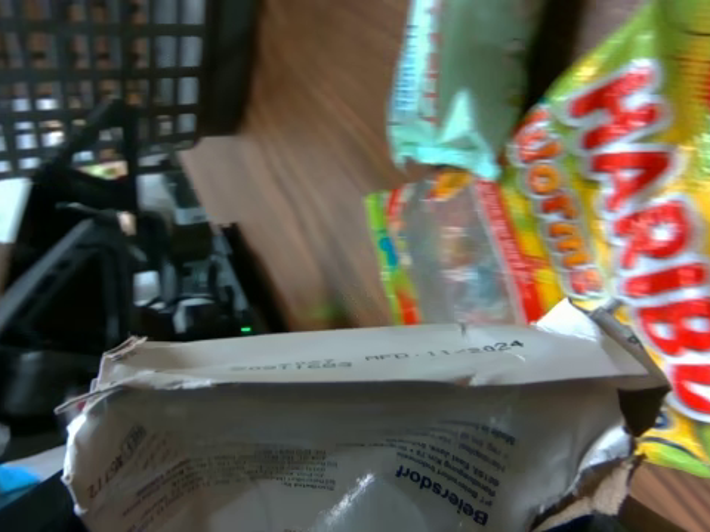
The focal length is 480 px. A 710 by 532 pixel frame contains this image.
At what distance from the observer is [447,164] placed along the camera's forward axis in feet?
0.66

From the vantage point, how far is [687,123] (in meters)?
0.14

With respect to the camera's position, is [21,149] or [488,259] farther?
[21,149]

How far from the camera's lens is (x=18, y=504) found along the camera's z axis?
5.8 cm

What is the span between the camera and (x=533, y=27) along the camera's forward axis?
0.589 ft

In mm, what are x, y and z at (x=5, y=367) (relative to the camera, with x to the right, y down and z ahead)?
(-219, 64, 288)

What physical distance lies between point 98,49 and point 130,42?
24mm

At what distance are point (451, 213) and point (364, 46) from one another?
0.14 metres

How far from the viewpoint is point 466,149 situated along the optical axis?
0.579 feet

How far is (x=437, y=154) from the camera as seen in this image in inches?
7.53

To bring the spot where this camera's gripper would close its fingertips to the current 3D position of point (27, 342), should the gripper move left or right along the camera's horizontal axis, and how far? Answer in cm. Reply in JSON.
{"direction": "left", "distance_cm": 14.5}

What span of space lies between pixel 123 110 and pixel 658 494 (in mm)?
308

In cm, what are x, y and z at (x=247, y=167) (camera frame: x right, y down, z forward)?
(-10.5, -9.6, 46.3)

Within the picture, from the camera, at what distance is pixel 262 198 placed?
44.5 centimetres

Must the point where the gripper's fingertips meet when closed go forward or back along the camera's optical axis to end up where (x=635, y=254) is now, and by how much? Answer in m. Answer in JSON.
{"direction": "forward", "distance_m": 0.055}

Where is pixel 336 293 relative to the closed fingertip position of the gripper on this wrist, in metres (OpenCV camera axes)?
(-0.009, -0.014, 0.258)

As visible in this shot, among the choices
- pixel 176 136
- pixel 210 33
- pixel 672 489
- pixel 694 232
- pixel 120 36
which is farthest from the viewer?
pixel 176 136

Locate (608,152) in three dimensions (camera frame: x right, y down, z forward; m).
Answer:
(0.078, -0.035, 0.151)

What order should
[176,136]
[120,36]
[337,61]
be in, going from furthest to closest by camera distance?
[176,136], [120,36], [337,61]

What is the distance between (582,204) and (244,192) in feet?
1.23

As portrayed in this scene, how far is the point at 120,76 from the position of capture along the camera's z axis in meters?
0.37

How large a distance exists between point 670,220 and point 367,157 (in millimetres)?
181

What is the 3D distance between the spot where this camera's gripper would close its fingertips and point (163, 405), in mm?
45

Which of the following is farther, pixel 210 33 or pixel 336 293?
pixel 210 33

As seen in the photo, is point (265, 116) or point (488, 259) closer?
point (488, 259)

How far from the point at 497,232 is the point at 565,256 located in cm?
2.6

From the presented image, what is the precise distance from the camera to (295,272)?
408 millimetres
